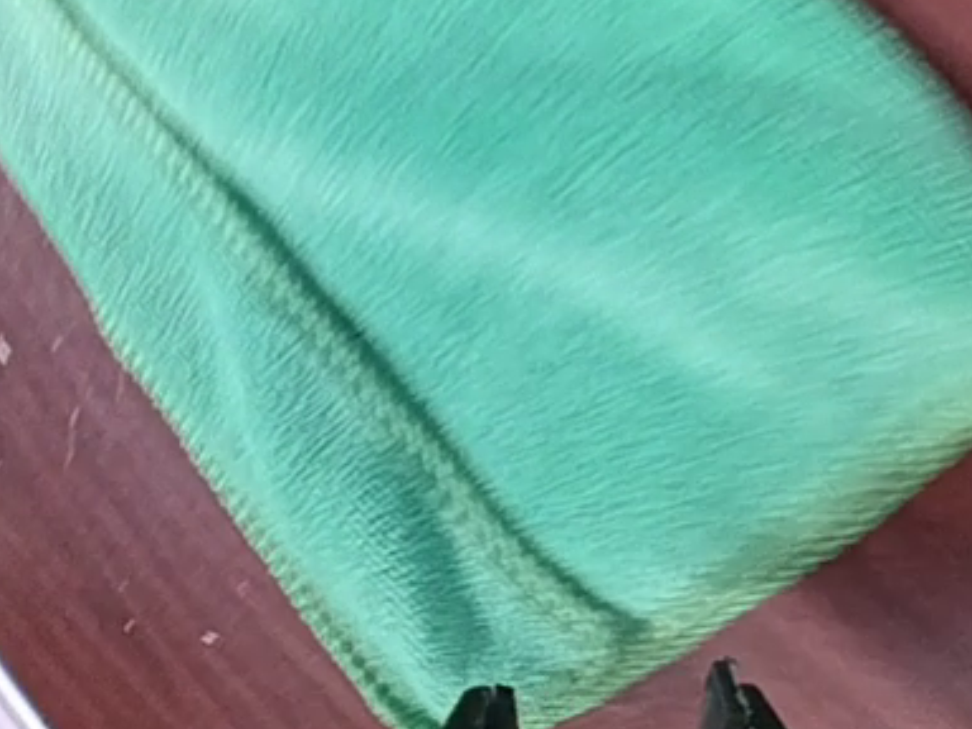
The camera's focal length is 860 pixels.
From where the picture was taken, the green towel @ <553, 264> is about 12.0 centimeters away.
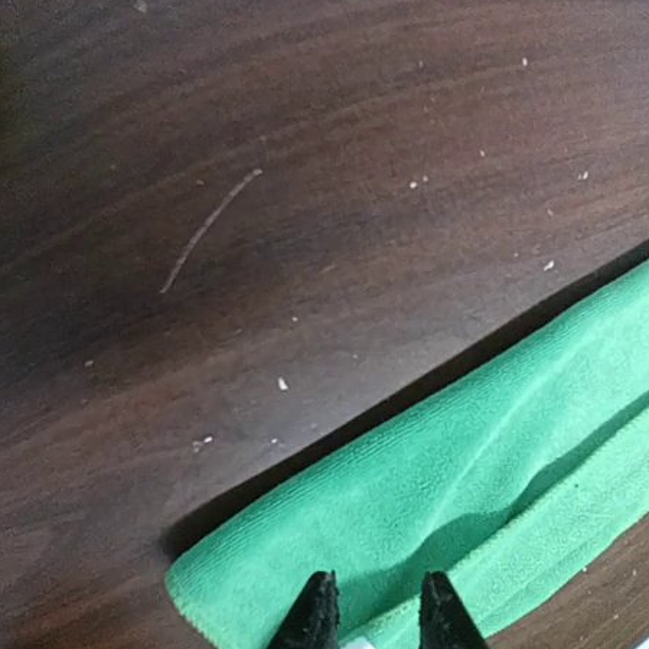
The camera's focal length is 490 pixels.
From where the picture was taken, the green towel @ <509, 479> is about 19.6 centimeters away.
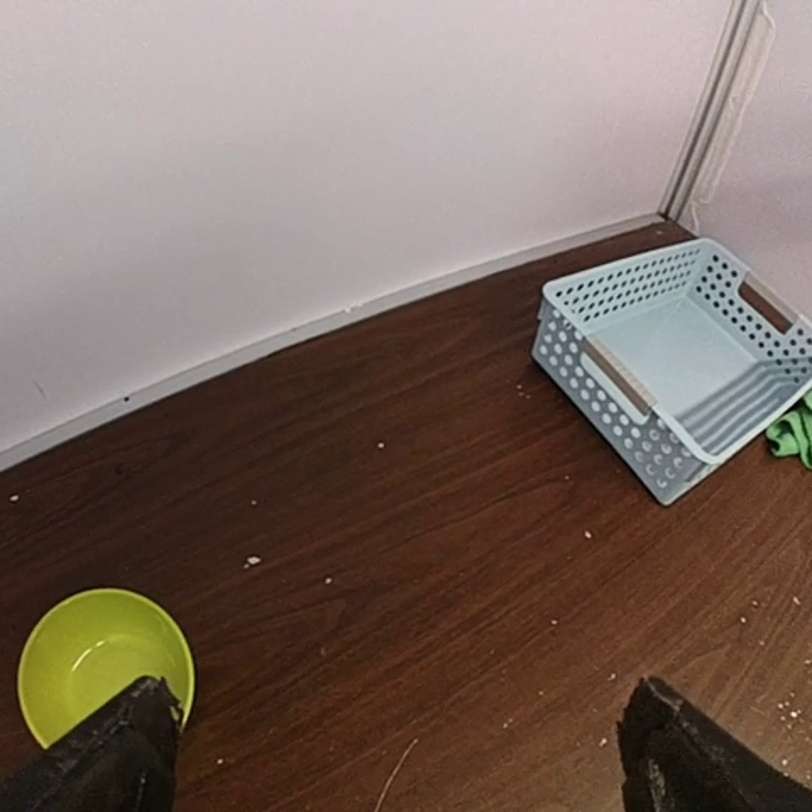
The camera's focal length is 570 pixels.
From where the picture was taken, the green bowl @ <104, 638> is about 31.8 centimeters away.
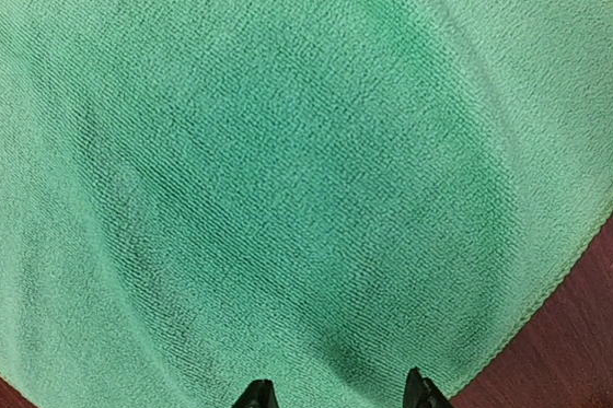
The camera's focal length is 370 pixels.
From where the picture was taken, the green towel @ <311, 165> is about 10.5 centimeters away.
